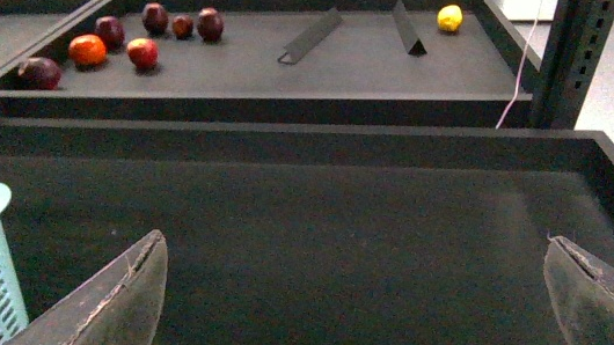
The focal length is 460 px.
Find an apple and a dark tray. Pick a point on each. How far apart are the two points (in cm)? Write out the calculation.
Apple: pixel (140, 50), depth ≈ 112.6 cm
Dark tray: pixel (352, 263), depth ≈ 62.3 cm
Difference across the image ≈ 62.2 cm
Depth difference = 112.6 - 62.3 = 50.3 cm
Total distance = √(difference across the image² + depth difference²) = √(62.2² + 50.3²) = 80.0 cm
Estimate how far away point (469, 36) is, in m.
1.271
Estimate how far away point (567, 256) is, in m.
0.092
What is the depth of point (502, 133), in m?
0.760
